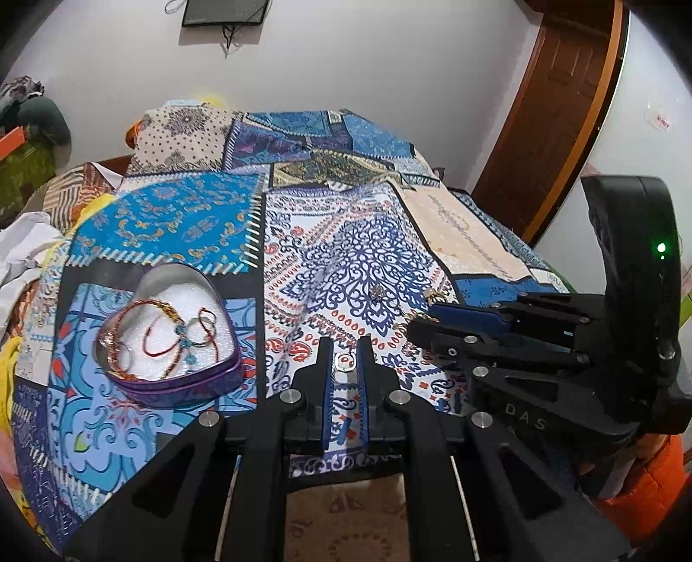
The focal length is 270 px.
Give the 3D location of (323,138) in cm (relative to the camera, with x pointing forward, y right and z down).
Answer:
(65.9, -6.5, -38.7)

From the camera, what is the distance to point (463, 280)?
0.722ft

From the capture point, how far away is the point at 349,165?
48.5cm

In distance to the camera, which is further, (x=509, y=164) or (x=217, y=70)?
(x=509, y=164)

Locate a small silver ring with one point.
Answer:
[344, 360]

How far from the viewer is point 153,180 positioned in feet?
1.285

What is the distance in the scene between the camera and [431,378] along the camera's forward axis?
0.136 meters

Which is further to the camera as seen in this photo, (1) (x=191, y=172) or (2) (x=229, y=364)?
(1) (x=191, y=172)

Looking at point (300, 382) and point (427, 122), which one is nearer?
point (300, 382)

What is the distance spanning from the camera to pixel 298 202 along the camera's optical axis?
12.16 inches

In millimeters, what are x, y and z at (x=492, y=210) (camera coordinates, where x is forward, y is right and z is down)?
(1836, 1158, -543)

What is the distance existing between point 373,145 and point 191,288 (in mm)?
667

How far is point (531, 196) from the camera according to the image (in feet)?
4.701

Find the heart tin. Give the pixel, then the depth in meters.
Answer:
[173,328], 0.144 meters

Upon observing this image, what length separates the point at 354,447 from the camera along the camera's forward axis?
9.9cm

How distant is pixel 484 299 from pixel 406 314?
3.22 inches

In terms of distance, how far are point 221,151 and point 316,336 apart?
50.7 cm

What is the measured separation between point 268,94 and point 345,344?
56.85 inches

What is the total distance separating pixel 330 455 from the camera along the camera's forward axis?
96 mm
